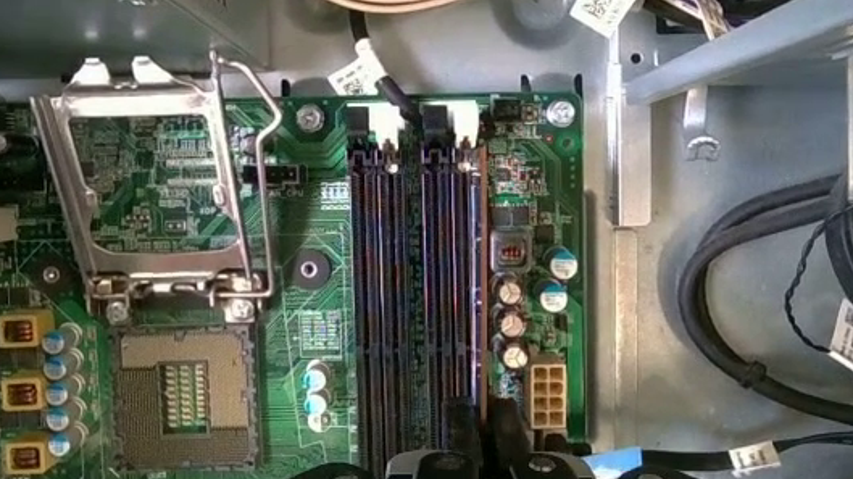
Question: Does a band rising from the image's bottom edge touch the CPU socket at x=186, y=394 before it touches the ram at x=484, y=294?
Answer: Yes

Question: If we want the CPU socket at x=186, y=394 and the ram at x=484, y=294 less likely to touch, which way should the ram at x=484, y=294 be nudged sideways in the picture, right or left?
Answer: Right

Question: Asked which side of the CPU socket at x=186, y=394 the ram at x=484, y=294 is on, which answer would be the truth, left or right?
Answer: Right

